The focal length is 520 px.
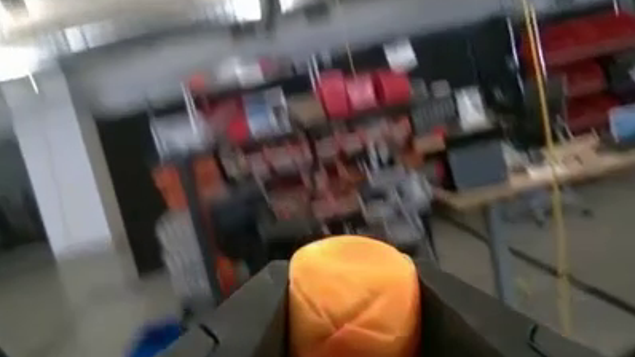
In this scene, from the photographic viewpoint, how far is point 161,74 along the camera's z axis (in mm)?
4762

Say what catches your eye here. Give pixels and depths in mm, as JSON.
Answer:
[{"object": "small orange fruit", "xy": [353, 321], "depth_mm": 85}]

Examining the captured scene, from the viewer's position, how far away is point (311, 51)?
15.804ft

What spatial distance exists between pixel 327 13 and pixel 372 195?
3.051 metres

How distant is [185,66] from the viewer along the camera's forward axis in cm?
476.9

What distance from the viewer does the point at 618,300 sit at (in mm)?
2626

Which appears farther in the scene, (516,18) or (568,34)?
(516,18)

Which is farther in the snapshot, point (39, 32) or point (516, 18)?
point (516, 18)

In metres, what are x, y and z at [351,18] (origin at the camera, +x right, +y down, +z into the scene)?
(0.309, -1.477, 4.807)

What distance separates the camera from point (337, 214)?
221.8cm

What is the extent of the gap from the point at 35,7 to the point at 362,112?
3.288m

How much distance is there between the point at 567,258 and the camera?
3278 millimetres

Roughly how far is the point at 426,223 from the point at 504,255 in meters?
0.788

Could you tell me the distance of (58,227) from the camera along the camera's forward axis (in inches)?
190.28

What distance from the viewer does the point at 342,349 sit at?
0.279ft

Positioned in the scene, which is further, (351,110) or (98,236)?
(98,236)

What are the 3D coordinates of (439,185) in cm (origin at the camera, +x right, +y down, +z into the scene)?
(55.9, 3.5, 240.3)

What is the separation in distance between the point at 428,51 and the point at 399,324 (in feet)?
16.373
